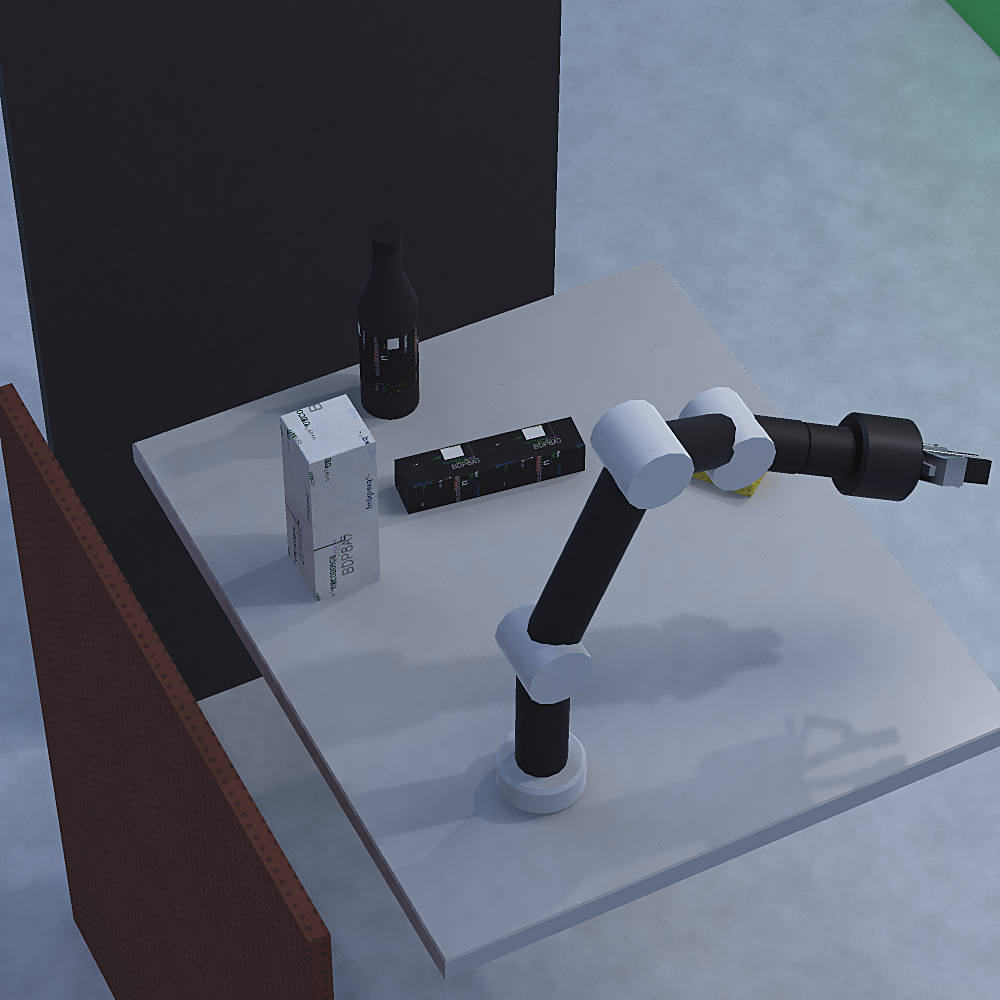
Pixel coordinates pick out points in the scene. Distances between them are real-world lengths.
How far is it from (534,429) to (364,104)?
0.45 metres

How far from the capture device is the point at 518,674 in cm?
288.0

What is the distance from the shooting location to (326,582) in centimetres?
316.4

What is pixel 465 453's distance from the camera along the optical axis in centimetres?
326.2

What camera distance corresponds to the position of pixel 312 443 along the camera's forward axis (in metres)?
3.05

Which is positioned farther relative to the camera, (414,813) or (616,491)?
(414,813)

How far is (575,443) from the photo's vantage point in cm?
327.2

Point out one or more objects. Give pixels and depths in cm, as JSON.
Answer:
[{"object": "box", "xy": [331, 497], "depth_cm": 308.1}]

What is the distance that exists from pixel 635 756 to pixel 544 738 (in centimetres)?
13.6

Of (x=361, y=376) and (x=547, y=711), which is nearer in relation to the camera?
(x=547, y=711)

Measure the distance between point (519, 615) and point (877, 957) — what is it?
1.10 metres

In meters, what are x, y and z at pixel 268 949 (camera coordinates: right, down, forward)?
(-0.205, 0.399, 2.910)

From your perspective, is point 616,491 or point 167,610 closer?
point 616,491

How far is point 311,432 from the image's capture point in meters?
3.06

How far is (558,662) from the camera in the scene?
285.8 centimetres

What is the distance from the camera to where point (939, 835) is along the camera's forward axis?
393.3 cm

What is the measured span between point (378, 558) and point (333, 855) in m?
0.82

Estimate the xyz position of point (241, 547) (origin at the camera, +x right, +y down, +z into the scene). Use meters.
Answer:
(-0.254, 0.047, 3.226)
